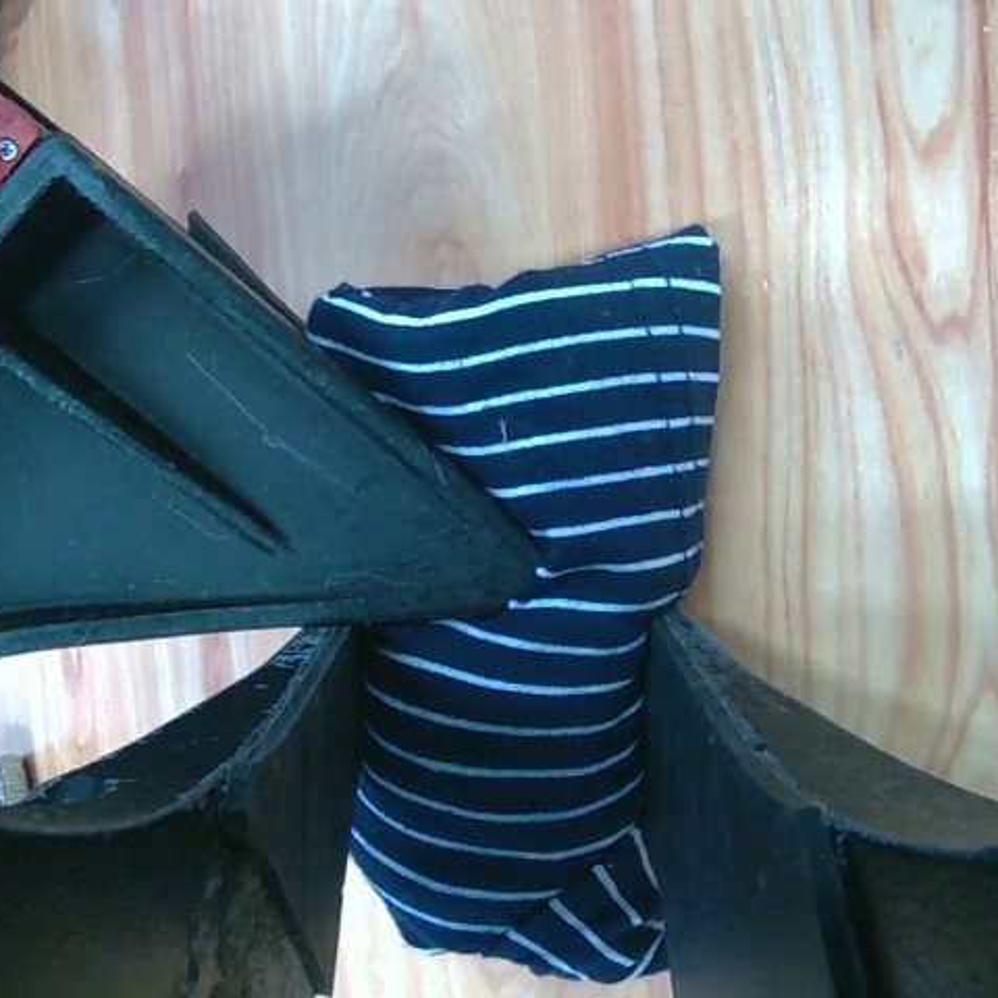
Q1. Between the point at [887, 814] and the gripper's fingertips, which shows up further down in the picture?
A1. The point at [887, 814].

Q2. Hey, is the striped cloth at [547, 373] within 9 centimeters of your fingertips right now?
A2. Yep.

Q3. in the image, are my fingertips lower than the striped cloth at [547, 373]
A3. Yep.

